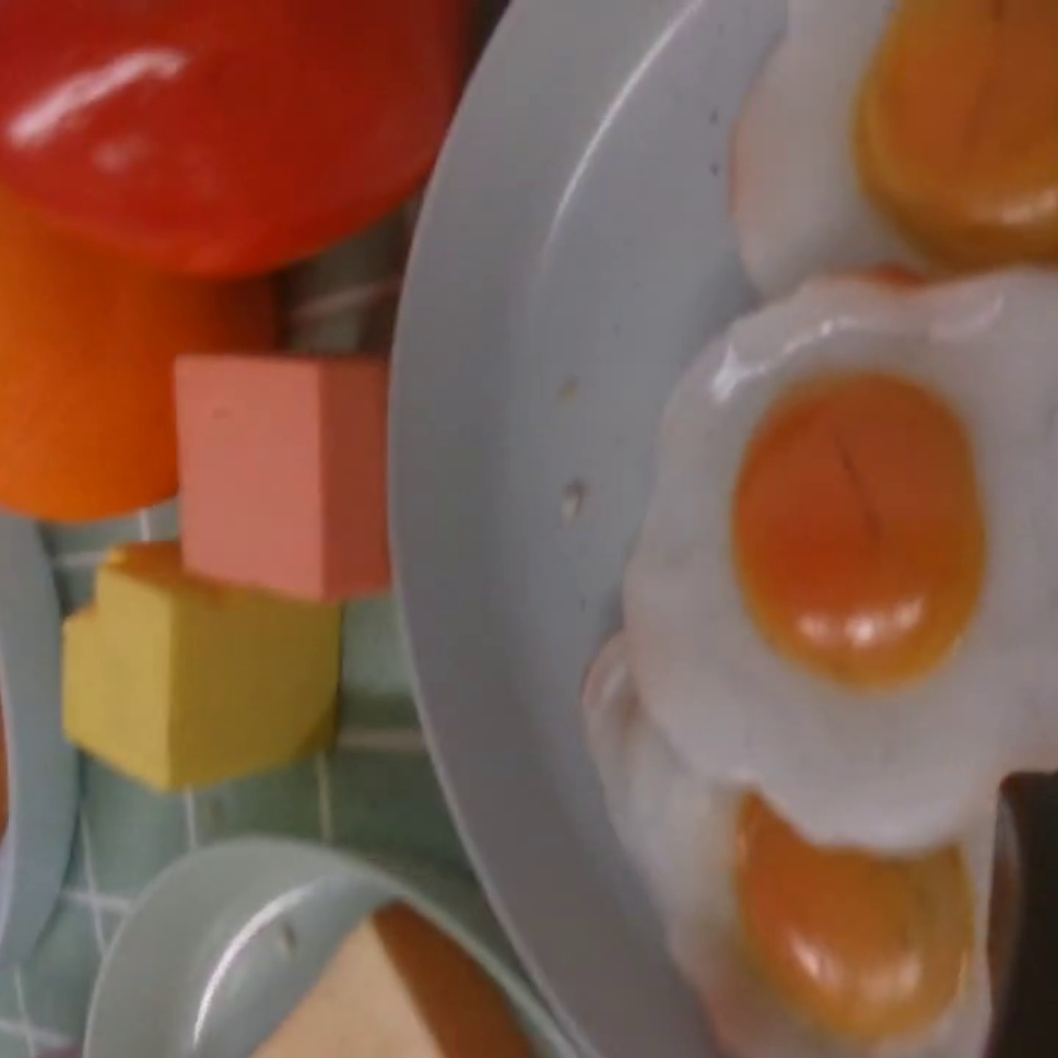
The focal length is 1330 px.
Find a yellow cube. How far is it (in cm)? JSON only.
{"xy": [200, 656], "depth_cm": 25.1}
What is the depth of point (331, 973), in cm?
24.0
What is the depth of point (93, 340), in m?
0.230
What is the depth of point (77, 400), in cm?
23.3
